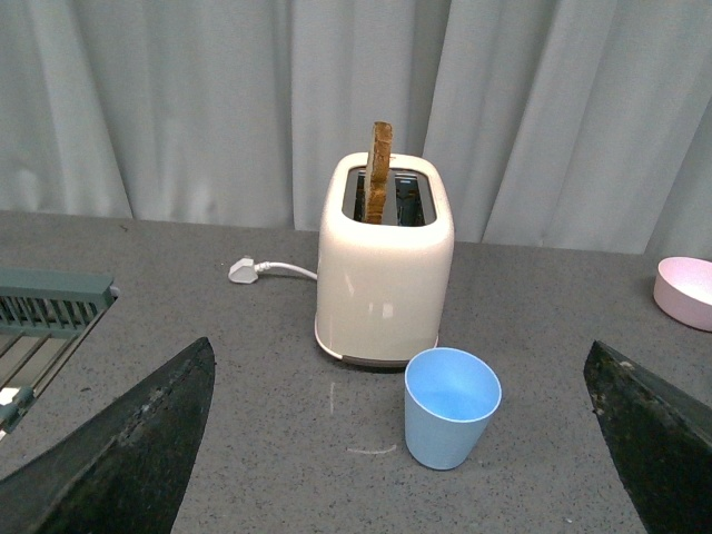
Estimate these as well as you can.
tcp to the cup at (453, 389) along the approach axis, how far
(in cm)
The remaining forward travel before the fingers are even with the cup at (453, 389) is 22.3 centimetres.
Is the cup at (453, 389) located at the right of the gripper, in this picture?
Yes
